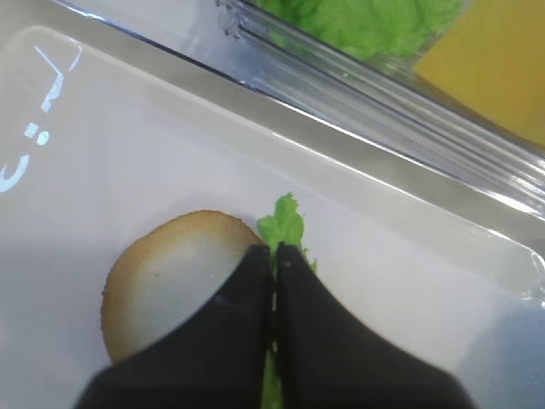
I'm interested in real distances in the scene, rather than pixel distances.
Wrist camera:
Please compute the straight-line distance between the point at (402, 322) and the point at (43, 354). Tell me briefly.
Approximately 0.188 m.

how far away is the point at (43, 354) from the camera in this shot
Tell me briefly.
Its depth is about 0.220 m.

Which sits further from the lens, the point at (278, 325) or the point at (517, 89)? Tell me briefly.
The point at (517, 89), it's more distant.

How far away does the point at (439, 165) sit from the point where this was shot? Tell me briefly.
I'd say 0.208 m.

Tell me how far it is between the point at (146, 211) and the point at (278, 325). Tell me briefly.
approx 0.148 m

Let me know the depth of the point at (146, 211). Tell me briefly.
The point at (146, 211) sits about 0.235 m away.

